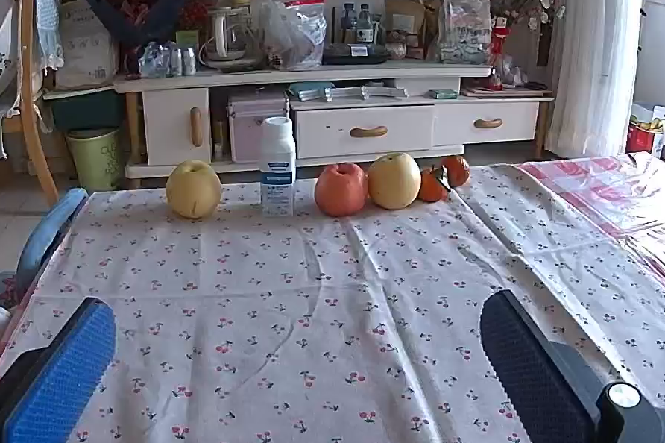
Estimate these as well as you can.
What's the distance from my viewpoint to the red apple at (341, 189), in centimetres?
Approx. 62.3 centimetres
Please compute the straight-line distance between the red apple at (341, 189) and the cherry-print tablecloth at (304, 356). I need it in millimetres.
Approx. 272 millimetres
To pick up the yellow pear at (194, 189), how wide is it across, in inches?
Approx. 3.1 inches
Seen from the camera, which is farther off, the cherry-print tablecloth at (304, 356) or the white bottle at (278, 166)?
The white bottle
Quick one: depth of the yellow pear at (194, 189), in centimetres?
Approx. 62.0 centimetres
